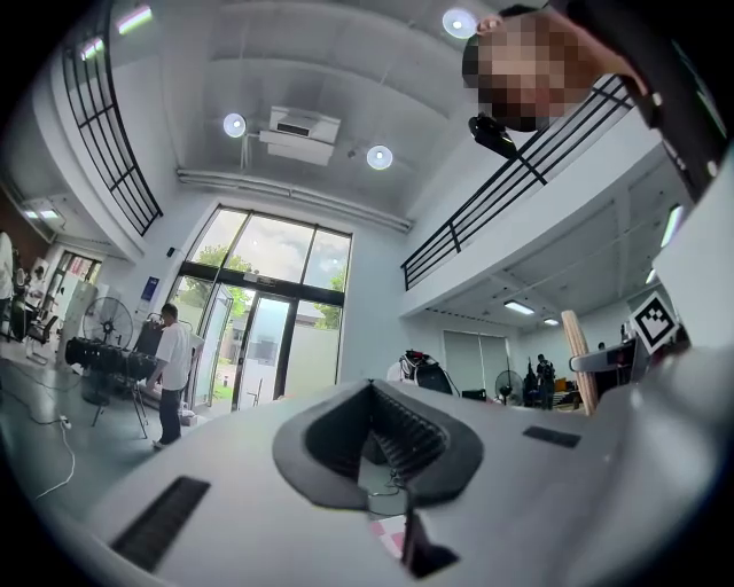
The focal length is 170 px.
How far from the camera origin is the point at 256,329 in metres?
2.78

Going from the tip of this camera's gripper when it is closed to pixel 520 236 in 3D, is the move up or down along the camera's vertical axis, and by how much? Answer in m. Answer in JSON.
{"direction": "up", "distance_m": 0.675}

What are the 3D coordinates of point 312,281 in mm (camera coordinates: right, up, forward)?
(-1123, 281, 3466)

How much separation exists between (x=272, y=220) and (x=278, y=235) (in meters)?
0.52

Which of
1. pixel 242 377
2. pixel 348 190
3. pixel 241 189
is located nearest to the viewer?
pixel 242 377

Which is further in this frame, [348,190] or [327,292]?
[348,190]

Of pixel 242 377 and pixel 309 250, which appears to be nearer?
pixel 242 377

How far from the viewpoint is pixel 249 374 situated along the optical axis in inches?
96.78

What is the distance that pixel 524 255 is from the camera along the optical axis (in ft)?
4.93

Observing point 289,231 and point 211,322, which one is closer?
point 211,322

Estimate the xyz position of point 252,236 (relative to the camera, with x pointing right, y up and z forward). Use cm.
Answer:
(-256.5, 131.6, 337.5)

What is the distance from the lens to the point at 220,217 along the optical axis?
3.25 metres

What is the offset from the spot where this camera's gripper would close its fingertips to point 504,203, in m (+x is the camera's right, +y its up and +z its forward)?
(1.839, 1.292, 1.698)

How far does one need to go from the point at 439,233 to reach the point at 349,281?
2.00 m

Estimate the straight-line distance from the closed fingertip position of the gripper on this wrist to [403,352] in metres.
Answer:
3.44

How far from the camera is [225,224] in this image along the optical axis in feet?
10.61

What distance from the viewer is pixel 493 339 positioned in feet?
14.93

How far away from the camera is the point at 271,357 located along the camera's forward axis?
2694mm

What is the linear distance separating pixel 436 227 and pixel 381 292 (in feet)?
5.82

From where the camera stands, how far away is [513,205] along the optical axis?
168.8cm

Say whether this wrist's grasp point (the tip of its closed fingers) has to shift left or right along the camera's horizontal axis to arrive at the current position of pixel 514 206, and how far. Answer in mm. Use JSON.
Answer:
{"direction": "right", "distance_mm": 1886}

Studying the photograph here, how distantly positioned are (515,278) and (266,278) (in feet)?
14.51

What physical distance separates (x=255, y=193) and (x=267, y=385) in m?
4.13

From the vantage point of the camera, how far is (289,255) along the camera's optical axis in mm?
3513

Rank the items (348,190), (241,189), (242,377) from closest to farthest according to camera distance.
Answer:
(242,377) < (241,189) < (348,190)

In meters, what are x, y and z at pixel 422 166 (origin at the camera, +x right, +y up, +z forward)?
(1.378, 3.187, 3.601)

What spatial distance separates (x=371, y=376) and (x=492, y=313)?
335.3cm
